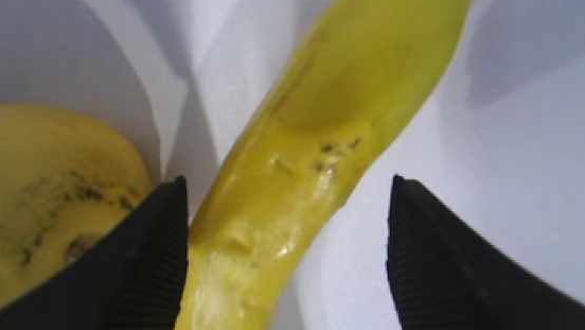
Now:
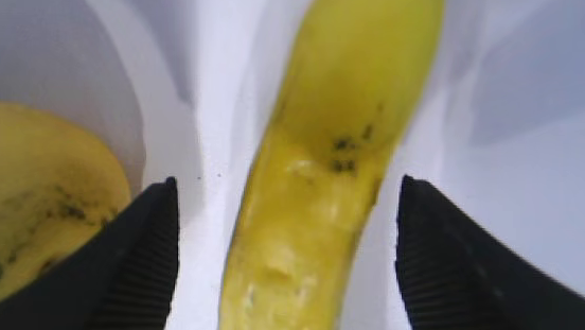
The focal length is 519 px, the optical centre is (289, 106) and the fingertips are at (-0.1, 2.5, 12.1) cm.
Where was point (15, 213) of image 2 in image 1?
[34, 200]
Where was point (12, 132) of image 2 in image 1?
[24, 128]
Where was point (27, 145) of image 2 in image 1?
[39, 139]
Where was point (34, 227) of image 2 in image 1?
[55, 211]
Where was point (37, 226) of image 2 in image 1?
[57, 210]
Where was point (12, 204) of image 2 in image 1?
[30, 191]
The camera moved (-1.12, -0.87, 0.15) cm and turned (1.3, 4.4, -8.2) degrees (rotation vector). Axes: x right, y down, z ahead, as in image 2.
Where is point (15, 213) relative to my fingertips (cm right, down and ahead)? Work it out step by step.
Match in image 1: (34, 200)
Lens distortion: small
Without the rotation = (34, 200) rotated by (-1.3, -4.4, 8.2) degrees = (-31, 174)
Shift in x = -31 - 15 = -46 px
Pixels from centre = -31 - 289 = -320 px
Depth = (focal length * move right - pixels from centre * move ahead) / shift = (519 * (-1.12) - (-320) * 0.15) / (-46) = (-581.28 - (-48)) / (-46) = -533.28 / (-46) = 11.6 cm
Right of the camera = (x - centre x) * depth / focal length = (15 - 289) * 11.6 / 519 = -6.1 cm
Down from the camera = (y - centre y) * depth / focal length = (213 - 106) * 11.6 / 519 = 2.4 cm
Offset = (right, down, depth) - fingertips = (-6.1, 2.4, 11.6) - (-0.1, 2.5, 12.1) = (-6.0, -0.1, -0.5) cm
If I closed now, would that point be between the fingertips? no
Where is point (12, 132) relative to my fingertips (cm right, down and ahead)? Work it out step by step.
Match in image 1: (24, 128)
Lens distortion: small
Without the rotation = (24, 128) rotated by (-1.3, -4.4, 8.2) degrees = (-30, 98)
Shift in x = -30 - 12 = -42 px
Pixels from centre = -30 - 289 = -319 px
Depth = (focal length * move right - pixels from centre * move ahead) / shift = (519 * (-1.12) - (-319) * 0.15) / (-42) = (-581.28 - (-47.85)) / (-42) = -533.43 / (-42) = 12.7 cm
Right of the camera = (x - centre x) * depth / focal length = (12 - 289) * 12.7 / 519 = -6.8 cm
Down from the camera = (y - centre y) * depth / focal length = (132 - 106) * 12.7 / 519 = 0.6 cm
Offset = (right, down, depth) - fingertips = (-6.8, 0.6, 12.7) - (-0.1, 2.5, 12.1) = (-6.7, -1.9, 0.6) cm
If I closed now, would that point be between the fingertips? no
